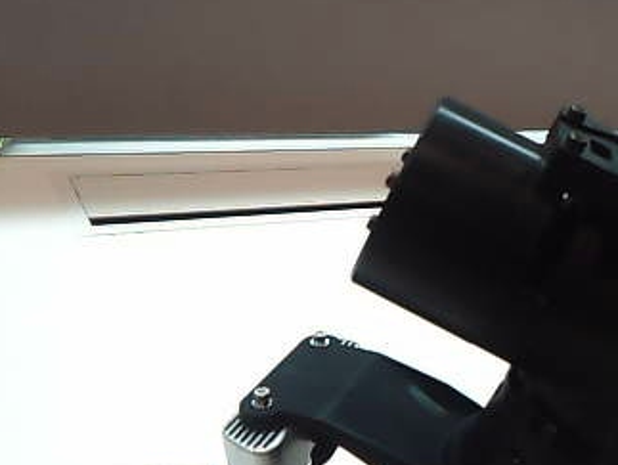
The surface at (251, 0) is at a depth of 800mm.
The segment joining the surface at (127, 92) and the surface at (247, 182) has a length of 136mm.
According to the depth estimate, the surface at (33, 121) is 784mm from the camera.
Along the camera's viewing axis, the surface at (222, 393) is 550mm out.
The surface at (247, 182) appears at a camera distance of 827mm.
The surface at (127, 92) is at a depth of 802mm.
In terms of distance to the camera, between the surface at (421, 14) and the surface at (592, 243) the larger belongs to the surface at (421, 14).
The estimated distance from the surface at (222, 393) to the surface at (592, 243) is 368mm.
